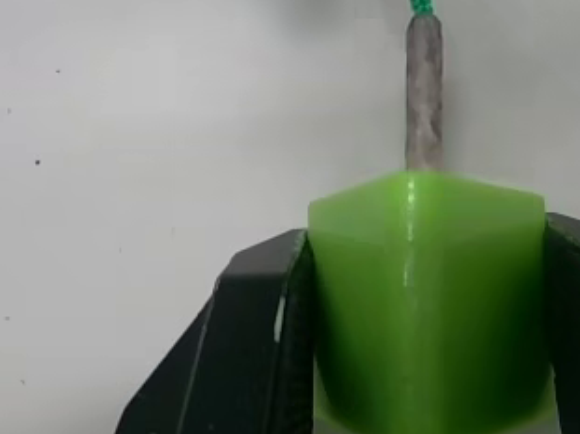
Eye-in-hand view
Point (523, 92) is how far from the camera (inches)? 4.1 in
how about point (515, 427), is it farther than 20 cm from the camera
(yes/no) no
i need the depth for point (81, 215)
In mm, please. 111 mm
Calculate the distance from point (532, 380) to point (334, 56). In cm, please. 5.5 cm
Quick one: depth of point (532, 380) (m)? 0.085 m
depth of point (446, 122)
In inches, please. 4.1 in
